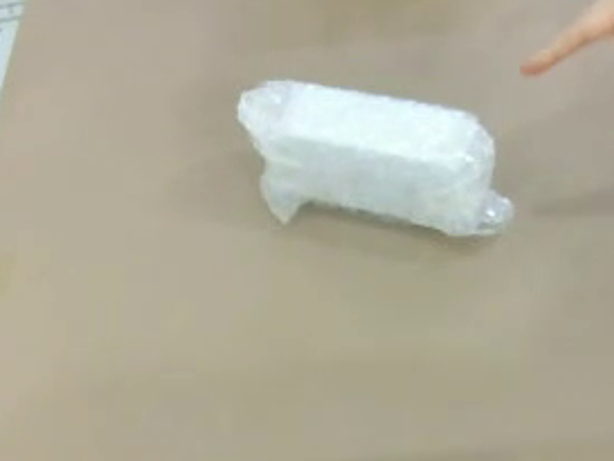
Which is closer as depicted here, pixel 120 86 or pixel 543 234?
pixel 543 234

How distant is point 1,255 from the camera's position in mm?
612

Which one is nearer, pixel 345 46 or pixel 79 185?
pixel 79 185

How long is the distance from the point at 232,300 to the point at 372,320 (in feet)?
0.32

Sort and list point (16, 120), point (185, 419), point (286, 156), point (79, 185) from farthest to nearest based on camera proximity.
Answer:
point (16, 120) > point (79, 185) > point (286, 156) > point (185, 419)

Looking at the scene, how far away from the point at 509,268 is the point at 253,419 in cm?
20.5

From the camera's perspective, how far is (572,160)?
1.997 ft

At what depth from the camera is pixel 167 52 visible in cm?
71.8

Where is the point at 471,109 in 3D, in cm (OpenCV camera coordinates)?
(13.1, -9.8, 64.6)

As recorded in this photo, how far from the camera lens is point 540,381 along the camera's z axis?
513 mm

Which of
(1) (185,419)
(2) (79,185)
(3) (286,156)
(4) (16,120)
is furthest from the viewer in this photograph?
(4) (16,120)

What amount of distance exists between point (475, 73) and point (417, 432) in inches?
12.42

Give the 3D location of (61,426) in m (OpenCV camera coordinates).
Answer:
(-0.167, 0.131, 0.529)

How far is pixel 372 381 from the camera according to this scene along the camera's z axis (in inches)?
20.71

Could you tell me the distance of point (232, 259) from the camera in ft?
1.93

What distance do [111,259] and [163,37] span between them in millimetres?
238

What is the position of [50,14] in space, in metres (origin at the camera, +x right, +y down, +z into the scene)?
(-0.253, -0.215, 0.768)

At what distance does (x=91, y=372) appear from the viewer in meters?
0.55

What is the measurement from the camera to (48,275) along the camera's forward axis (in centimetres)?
59.7

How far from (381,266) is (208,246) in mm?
127

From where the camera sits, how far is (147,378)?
0.54 meters

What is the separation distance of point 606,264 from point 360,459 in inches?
8.78

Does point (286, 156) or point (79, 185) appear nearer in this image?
point (286, 156)
